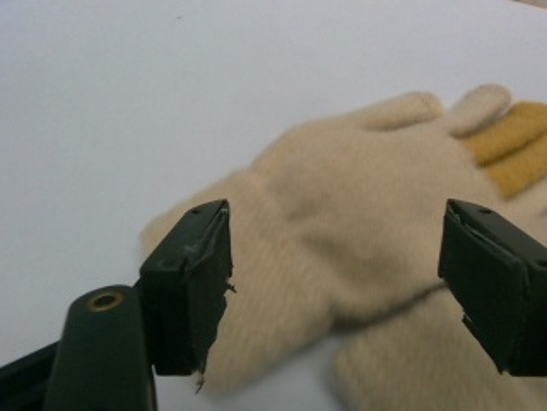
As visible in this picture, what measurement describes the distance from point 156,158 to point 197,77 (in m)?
0.063

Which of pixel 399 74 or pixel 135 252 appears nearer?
pixel 135 252

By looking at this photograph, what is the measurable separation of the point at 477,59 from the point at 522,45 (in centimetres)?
3.5

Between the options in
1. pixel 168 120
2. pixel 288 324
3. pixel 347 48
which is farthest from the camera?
pixel 347 48

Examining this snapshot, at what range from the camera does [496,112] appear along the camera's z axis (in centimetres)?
18.2

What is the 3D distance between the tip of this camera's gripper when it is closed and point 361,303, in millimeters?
26

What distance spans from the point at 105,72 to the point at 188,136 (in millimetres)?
81

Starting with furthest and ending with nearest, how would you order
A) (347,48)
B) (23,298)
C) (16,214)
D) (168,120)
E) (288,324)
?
(347,48), (168,120), (16,214), (23,298), (288,324)

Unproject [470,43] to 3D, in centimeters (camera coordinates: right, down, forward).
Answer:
(12.6, -10.3, 22.6)

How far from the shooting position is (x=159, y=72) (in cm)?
23.3

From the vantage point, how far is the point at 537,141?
17.0cm

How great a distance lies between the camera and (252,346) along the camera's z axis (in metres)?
0.118

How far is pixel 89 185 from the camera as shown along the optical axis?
189 mm

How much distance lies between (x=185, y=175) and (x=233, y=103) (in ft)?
0.176

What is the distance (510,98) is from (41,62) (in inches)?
11.02

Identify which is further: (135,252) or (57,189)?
(57,189)

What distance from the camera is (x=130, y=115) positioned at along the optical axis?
0.700 feet

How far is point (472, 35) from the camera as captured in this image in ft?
0.758

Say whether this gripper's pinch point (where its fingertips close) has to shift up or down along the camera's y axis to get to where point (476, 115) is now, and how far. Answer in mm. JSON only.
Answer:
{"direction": "up", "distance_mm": 52}

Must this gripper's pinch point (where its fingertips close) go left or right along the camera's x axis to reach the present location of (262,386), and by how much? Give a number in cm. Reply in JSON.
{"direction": "left", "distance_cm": 2.2}

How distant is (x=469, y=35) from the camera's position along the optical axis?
0.759ft

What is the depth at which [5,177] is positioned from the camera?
19.7cm

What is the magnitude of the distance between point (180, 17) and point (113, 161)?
0.128 metres

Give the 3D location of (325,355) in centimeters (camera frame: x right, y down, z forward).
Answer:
(1.9, 5.3, 13.0)

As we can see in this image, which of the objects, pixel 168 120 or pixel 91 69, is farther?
pixel 91 69

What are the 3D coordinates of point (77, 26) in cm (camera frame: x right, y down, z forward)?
(-13.3, -12.2, 26.4)

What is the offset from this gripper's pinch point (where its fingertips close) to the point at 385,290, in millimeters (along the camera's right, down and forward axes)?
(16, 20, 2)
